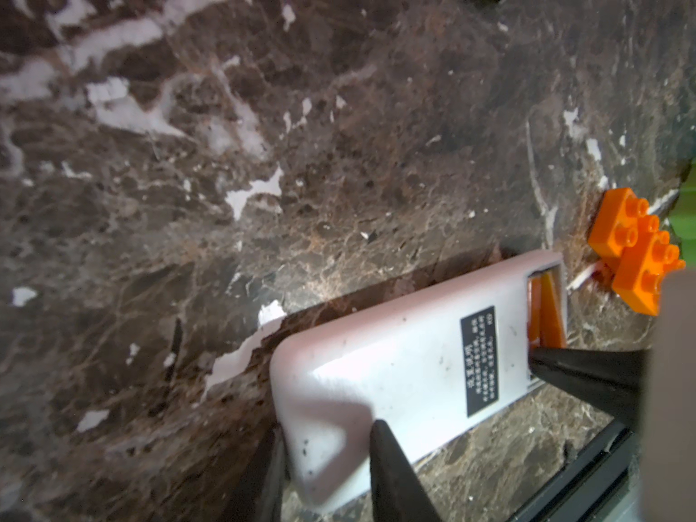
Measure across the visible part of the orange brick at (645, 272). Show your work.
Actual span ≈ 4.1 cm
Opposite edges: (628, 304), (668, 233)
Apparent span = √((668 − 628)² + (304 − 233)²) = 81 px
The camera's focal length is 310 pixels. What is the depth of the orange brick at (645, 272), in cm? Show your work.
Distance = focal length × actual span ÷ apparent span = 310 × 4.1 ÷ 81 = 15.7 cm
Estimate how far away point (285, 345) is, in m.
0.090
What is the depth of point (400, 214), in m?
0.114
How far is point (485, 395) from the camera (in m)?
0.115
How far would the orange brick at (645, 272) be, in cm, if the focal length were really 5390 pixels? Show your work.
Distance = focal length × actual span ÷ apparent span = 5390 × 4.1 ÷ 81 = 272.8 cm
